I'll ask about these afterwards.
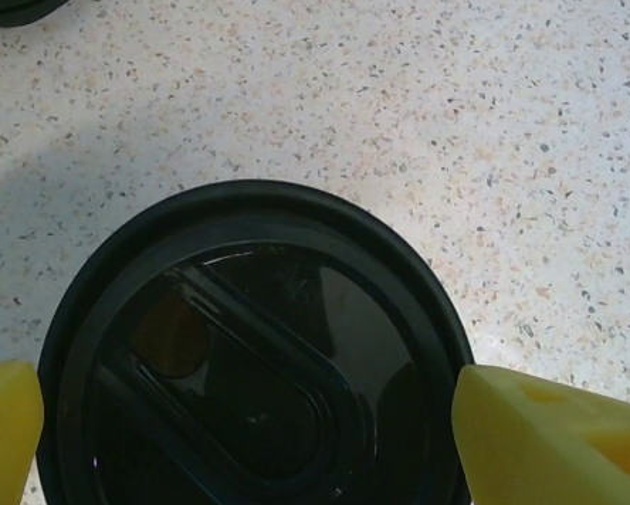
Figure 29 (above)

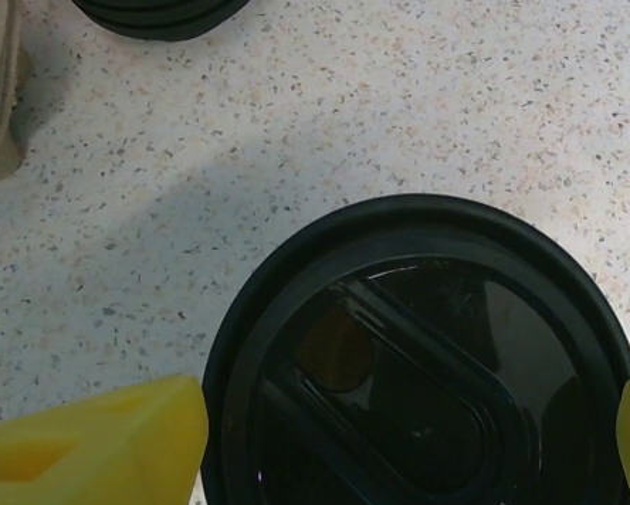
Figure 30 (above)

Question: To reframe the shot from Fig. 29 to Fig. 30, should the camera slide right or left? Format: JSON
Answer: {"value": "left"}

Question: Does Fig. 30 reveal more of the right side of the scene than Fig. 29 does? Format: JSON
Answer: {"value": "no"}

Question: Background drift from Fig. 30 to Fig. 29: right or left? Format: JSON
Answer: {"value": "left"}

